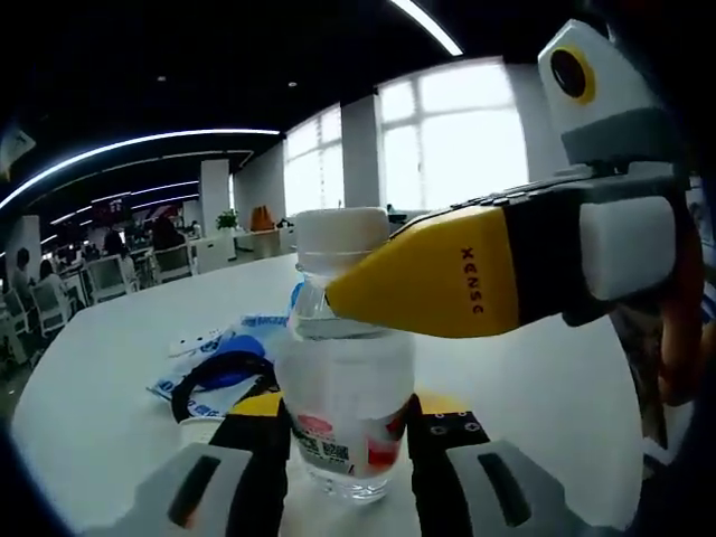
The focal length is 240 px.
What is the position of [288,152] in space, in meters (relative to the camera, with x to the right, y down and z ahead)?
(-1.366, -2.686, 4.203)

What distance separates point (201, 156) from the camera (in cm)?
418.8

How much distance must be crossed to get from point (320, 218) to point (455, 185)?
7.995 feet

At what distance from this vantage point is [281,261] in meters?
0.902

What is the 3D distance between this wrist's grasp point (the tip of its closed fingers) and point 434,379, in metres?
0.160

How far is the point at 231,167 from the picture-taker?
16.929ft

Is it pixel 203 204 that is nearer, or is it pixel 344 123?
pixel 344 123

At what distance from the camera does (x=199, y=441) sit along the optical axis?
94 millimetres

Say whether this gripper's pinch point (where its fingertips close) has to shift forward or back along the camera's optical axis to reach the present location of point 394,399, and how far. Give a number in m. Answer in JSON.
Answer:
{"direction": "back", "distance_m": 0.041}

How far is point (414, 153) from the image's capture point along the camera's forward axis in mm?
2316

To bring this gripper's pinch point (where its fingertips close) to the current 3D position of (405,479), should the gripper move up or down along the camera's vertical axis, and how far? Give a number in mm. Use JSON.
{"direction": "down", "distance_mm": 95}

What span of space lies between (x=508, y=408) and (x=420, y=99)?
2.926 metres

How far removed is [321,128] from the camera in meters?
3.386

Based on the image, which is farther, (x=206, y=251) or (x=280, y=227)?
(x=280, y=227)

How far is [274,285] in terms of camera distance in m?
0.601

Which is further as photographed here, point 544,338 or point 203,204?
point 203,204

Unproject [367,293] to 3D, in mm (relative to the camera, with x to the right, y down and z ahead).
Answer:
(4, 3, 67)

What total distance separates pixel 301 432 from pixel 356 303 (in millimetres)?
66

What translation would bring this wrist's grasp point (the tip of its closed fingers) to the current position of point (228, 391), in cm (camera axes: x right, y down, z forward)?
(-13.0, 6.2, 8.3)

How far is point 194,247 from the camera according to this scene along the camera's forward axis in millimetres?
2561

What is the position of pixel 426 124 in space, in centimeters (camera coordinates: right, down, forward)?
(77.8, -172.7, 207.2)

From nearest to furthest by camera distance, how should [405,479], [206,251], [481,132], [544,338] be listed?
1. [405,479]
2. [544,338]
3. [481,132]
4. [206,251]

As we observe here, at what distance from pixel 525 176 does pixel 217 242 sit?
368.4 cm

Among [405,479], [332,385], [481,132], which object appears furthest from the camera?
[481,132]

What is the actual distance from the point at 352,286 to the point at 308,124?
467.6cm

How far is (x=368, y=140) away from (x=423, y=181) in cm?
99.4

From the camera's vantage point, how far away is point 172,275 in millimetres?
2029
